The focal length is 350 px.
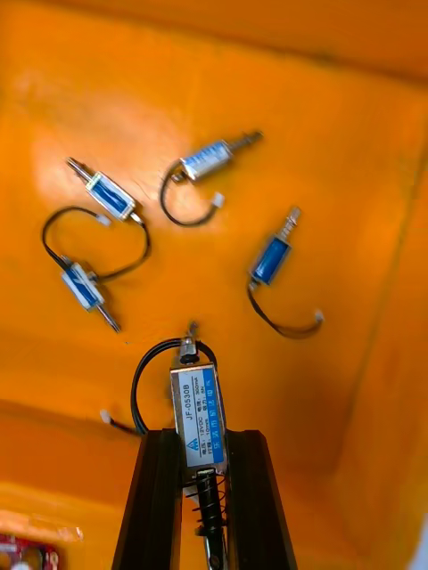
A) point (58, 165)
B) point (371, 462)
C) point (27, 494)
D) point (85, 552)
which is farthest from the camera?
point (85, 552)

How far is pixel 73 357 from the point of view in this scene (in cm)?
24.4

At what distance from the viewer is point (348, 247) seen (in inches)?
8.99

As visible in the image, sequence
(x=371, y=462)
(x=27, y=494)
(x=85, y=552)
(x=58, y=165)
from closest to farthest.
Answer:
(x=27, y=494)
(x=371, y=462)
(x=58, y=165)
(x=85, y=552)

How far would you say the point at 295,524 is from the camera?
20.0 cm

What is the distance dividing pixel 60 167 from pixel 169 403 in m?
0.175

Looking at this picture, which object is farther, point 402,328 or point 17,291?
point 17,291

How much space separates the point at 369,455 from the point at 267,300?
0.368 feet

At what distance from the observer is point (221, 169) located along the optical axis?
22.5 cm

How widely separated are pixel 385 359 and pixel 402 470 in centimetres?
6.3

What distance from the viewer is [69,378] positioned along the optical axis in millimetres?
245

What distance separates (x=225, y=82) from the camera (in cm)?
21.9

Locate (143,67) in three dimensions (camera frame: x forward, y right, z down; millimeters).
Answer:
(220, -39, -132)

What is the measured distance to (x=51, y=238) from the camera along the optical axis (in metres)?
0.234

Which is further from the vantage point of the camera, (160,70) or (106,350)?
(106,350)

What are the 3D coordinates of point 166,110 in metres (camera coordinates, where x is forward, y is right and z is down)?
(0.222, -0.025, -0.106)

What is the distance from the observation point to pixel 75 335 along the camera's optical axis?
242 mm

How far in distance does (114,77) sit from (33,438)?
0.237 m

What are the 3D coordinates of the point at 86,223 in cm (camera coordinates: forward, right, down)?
(23.2, -7.9, -3.5)

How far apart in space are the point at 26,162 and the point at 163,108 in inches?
3.82

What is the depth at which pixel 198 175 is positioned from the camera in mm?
213

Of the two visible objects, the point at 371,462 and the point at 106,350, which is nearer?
the point at 371,462
